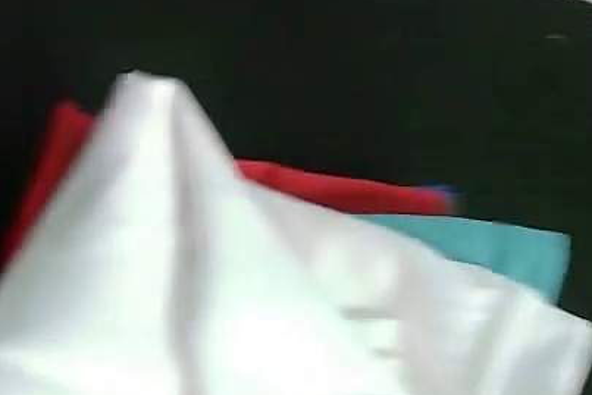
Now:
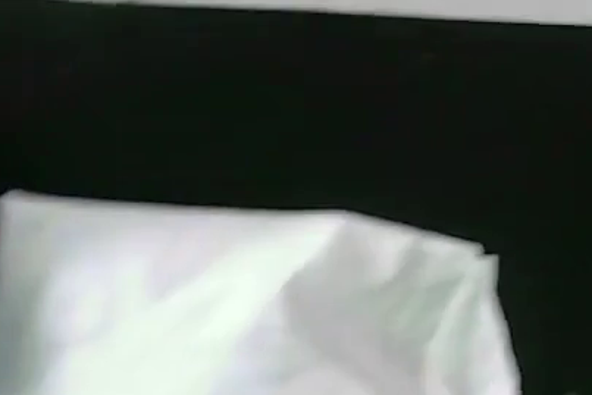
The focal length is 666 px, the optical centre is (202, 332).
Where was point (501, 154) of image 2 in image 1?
[586, 158]
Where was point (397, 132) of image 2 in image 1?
[492, 113]
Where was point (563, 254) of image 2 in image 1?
out of view
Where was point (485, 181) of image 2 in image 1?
[565, 181]
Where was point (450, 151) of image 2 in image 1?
[538, 144]
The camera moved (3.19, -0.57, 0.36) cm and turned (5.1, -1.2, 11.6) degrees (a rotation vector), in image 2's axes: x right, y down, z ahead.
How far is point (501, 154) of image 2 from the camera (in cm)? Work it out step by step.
In image 1: (586, 158)
Lens distortion: small
Corrected for the turn = (586, 158) rotated by (-5.1, 1.2, -11.6) degrees = (559, 145)
Shift in x = 559 - 501 = 58 px
Pixels from centre = 559 - 202 = 357 px
Depth = (focal length · move right - pixels from centre · move ahead) / shift = (666 · 3.19 - 357 · 0.36) / 58 = (2124.54 - 128.52) / 58 = 1996.02 / 58 = 34.4 cm
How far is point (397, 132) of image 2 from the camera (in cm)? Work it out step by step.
In image 1: (492, 113)
Lens distortion: small
Corrected for the turn = (492, 113) rotated by (-5.1, 1.2, -11.6) degrees = (457, 122)
Shift in x = 457 - 397 = 60 px
Pixels from centre = 457 - 202 = 255 px
Depth = (focal length · move right - pixels from centre · move ahead) / shift = (666 · 3.19 - 255 · 0.36) / 60 = (2124.54 - 91.8) / 60 = 2032.74 / 60 = 33.9 cm
